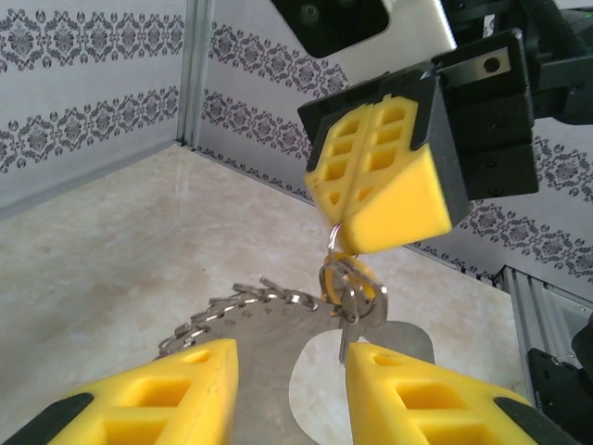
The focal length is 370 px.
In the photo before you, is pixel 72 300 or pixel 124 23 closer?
pixel 72 300

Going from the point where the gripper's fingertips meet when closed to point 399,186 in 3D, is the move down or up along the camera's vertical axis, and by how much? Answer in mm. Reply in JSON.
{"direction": "up", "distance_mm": 47}

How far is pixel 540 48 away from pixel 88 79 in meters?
0.595

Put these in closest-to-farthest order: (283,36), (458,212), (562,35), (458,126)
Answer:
(458,212) < (458,126) < (562,35) < (283,36)

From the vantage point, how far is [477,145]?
16.2cm

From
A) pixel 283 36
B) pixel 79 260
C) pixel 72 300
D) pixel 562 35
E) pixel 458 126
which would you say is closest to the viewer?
pixel 458 126

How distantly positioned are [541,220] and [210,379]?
2.409 ft

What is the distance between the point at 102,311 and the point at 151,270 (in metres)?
0.084

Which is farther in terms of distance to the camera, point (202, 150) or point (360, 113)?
point (202, 150)

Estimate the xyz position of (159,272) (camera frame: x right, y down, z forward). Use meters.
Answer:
(-0.170, 0.061, 0.475)

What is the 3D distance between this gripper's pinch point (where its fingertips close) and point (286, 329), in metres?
0.027

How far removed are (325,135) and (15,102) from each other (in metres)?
0.511

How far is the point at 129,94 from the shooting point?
65.2 cm

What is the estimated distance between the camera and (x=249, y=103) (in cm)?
76.6

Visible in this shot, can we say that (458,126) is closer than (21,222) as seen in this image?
Yes

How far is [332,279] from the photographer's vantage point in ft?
0.410

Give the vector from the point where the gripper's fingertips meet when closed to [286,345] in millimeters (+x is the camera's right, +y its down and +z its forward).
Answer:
(-2, 5, 27)

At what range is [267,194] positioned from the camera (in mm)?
701

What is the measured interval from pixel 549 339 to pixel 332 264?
1.964ft

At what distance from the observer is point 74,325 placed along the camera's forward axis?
384mm

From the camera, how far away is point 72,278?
0.432 meters

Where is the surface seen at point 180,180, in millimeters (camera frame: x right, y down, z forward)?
(-201, -82, 664)

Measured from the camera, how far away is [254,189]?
702 millimetres

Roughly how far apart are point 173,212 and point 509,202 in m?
0.582

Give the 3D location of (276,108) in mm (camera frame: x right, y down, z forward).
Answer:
(-28, -241, 746)

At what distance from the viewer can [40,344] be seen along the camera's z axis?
1.174 ft

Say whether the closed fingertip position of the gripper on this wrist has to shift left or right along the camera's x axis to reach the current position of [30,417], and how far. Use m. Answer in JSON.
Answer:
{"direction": "left", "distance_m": 0.222}
